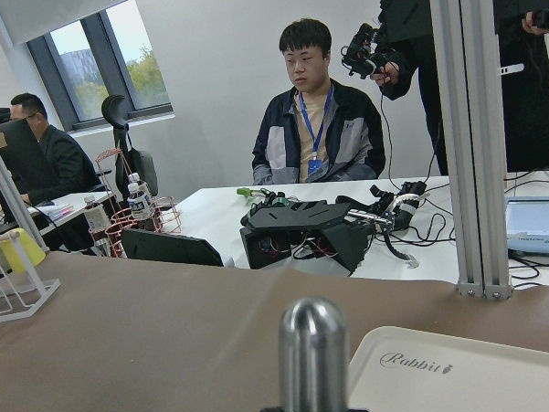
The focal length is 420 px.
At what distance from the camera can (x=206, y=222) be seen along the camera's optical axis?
143.4cm

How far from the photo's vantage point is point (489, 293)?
59.4cm

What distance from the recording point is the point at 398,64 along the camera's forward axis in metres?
1.405

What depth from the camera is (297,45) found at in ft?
5.578

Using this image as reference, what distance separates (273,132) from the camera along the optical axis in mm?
1857

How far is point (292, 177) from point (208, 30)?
1.565 meters

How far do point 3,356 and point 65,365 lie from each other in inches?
6.96

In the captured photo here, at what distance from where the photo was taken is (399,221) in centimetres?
102.2

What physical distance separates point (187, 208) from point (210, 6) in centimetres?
169.5

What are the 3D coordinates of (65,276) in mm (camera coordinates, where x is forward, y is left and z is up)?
(1074, 529, -178)

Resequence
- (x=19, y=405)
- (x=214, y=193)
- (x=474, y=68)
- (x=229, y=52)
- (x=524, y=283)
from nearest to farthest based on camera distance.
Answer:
(x=474, y=68)
(x=19, y=405)
(x=524, y=283)
(x=214, y=193)
(x=229, y=52)

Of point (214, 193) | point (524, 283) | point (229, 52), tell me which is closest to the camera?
point (524, 283)

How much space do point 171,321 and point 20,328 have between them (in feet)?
1.206

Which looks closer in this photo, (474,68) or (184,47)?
(474,68)

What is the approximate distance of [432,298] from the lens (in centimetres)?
63.0

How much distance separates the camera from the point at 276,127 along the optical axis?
6.085 ft

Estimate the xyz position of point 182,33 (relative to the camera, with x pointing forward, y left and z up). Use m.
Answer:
(2.884, 0.630, 1.181)

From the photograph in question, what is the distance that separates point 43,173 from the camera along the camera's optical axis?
6.372ft

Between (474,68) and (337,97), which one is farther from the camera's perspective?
(337,97)

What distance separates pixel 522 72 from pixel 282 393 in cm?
137.7

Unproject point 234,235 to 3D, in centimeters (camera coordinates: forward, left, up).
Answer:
(128.2, 12.2, -8.9)

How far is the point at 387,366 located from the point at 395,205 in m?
0.534

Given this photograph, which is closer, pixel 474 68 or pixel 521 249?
pixel 474 68
